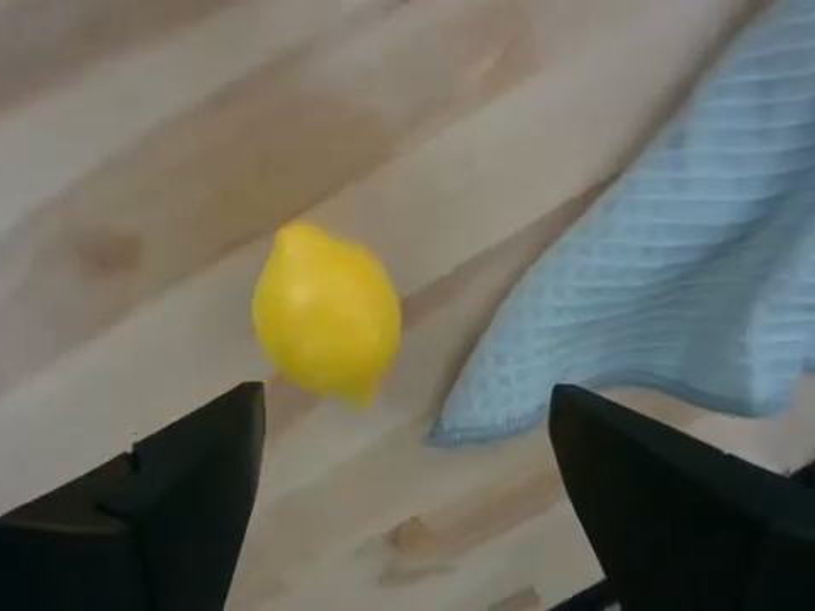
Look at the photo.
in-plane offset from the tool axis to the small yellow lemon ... Left 0.8 in, up 0.1 in
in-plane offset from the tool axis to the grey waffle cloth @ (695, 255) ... Right 4.3 in, up 0.3 in
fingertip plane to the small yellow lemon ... 1.8 in
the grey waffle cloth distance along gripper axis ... 3.7 in
